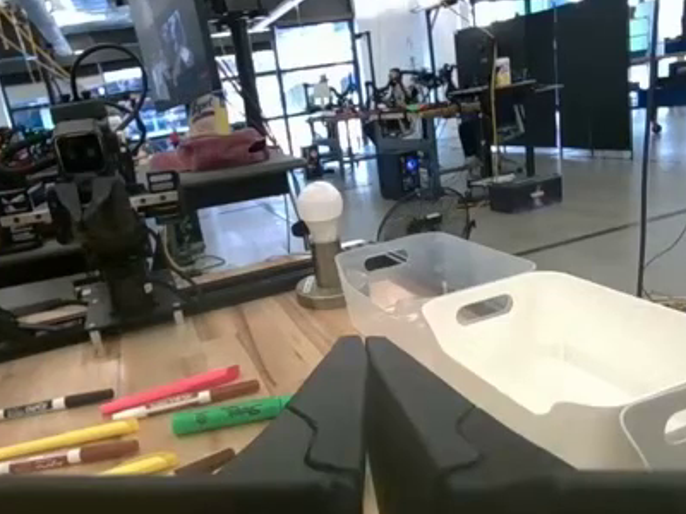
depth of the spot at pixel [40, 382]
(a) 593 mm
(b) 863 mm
a
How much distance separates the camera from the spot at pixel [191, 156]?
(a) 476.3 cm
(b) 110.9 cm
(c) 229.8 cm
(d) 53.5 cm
b
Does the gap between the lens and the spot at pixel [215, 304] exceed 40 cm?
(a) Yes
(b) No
a
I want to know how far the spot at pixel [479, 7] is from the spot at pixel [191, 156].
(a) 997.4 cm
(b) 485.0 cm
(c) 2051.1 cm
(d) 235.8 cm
b
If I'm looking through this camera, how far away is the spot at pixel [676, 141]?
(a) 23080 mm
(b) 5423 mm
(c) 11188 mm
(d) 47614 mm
b
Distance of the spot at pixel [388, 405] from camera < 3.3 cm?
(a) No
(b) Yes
a
